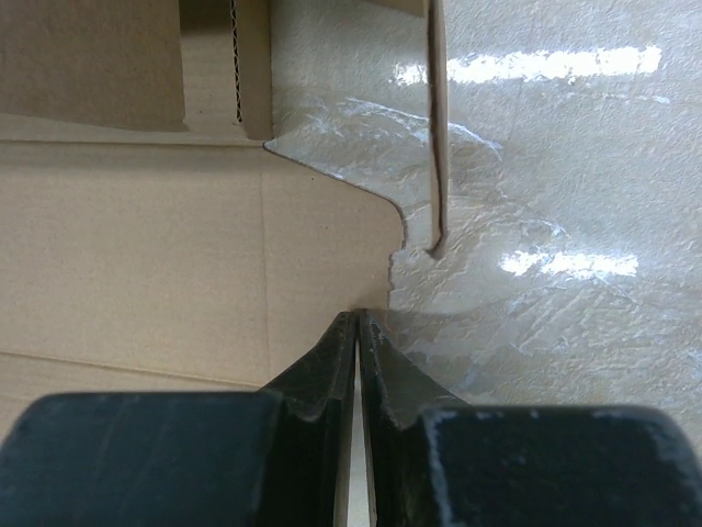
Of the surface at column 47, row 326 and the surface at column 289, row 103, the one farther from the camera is the surface at column 47, row 326.
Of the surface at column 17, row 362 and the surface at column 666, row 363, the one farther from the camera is the surface at column 17, row 362.
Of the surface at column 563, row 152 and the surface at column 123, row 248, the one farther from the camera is the surface at column 123, row 248.
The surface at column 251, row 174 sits 147 millimeters from the camera.
